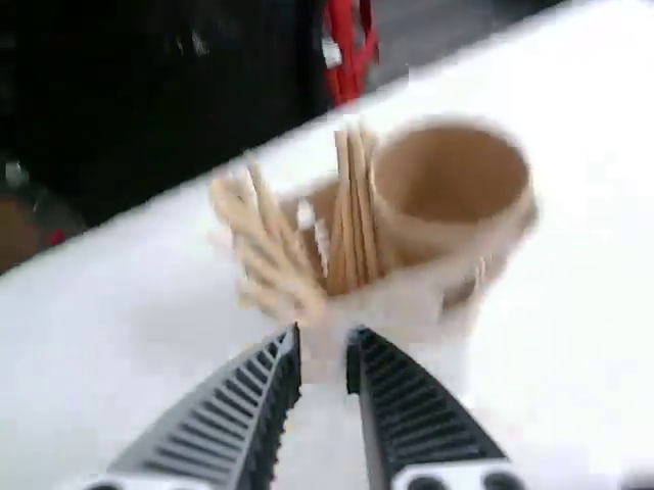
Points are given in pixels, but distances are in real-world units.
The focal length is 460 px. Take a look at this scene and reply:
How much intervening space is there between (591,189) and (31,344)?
51.2 centimetres

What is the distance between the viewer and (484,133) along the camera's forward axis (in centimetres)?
24.3

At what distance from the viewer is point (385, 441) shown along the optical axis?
3.39 inches

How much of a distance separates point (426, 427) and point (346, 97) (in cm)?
157.5

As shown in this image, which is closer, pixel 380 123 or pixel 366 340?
pixel 366 340

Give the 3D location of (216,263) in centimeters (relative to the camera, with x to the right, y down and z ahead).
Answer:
(-10.1, 1.5, 41.8)

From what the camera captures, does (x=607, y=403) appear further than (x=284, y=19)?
No

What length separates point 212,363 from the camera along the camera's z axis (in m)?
0.364

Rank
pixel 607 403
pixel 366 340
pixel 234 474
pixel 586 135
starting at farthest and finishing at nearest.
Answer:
pixel 586 135 > pixel 607 403 > pixel 366 340 > pixel 234 474

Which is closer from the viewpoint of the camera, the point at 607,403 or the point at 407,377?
the point at 407,377

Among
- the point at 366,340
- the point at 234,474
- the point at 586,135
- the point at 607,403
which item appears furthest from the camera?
the point at 586,135

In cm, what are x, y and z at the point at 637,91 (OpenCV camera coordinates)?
(32.7, -16.4, 48.6)

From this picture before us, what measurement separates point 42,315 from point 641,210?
21.10 inches

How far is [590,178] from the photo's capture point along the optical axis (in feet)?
1.421

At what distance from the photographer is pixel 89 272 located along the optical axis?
42.7cm

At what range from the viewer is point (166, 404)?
35.0cm

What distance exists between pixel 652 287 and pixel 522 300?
10.3 cm

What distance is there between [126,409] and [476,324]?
0.279 m

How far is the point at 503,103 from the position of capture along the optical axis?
0.492 metres

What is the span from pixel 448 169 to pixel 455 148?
0.015 metres

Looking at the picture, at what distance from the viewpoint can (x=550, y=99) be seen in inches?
19.29

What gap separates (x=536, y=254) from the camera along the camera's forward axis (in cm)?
39.5

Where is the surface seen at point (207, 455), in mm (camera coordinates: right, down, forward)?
(-21, 37, 82)
